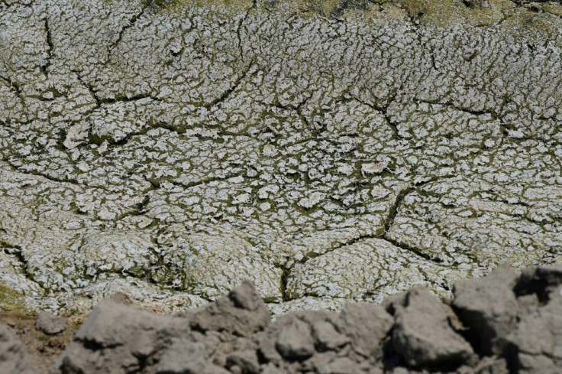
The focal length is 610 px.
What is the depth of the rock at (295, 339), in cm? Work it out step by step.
Edge pixels: (295, 319), (295, 359)
Real span: about 23.8 cm
Span in the image = 359 - 319 = 40 px
Depth = focal length * real span / span in the image = 610 * 23.8 / 40 = 362.9 cm
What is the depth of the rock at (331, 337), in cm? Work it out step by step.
Edge pixels: (314, 339), (350, 339)
Real span: about 21.3 cm
Span in the image = 350 - 314 = 36 px
Depth = focal length * real span / span in the image = 610 * 21.3 / 36 = 360.9 cm
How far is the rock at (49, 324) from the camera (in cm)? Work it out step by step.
Edge pixels: (36, 315), (66, 327)
Real span: about 24.9 cm
Span in the image = sqrt((66 - 36)^2 + (327 - 315)^2) = 32 px
Depth = focal length * real span / span in the image = 610 * 24.9 / 32 = 474.7 cm
